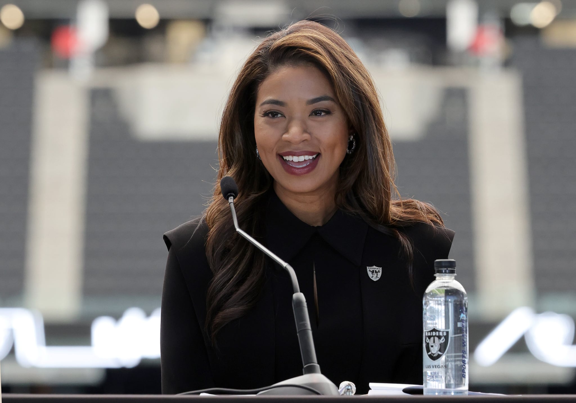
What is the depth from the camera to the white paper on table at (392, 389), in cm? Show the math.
Edge pixels: (369, 389), (422, 389)
Actual size across the view ≈ 6.4 cm
Apparent size = 422 - 369 = 53 px
Focal length ≈ 3990 px
Distance from the camera = focal length × actual size / apparent size = 3990 × 6.4 / 53 = 481.8 cm
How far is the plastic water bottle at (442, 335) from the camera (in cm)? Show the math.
Edge pixels: (446, 259), (445, 395)
Actual size across the view ≈ 16.5 cm
Apparent size = √((446 - 445)² + (395 - 259)²) = 136 px
Distance from the camera = focal length × actual size / apparent size = 3990 × 16.5 / 136 = 484.1 cm
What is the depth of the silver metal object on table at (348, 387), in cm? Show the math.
Edge pixels: (338, 389), (356, 389)
Actual size across the view ≈ 2.1 cm
Apparent size = 356 - 338 = 18 px
Distance from the camera = focal length × actual size / apparent size = 3990 × 2.1 / 18 = 465.5 cm
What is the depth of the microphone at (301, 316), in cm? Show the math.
Edge pixels: (228, 176), (267, 395)
Actual size across the view ≈ 26.7 cm
Apparent size = √((267 - 228)² + (395 - 176)²) = 222 px
Distance from the camera = focal length × actual size / apparent size = 3990 × 26.7 / 222 = 479.9 cm
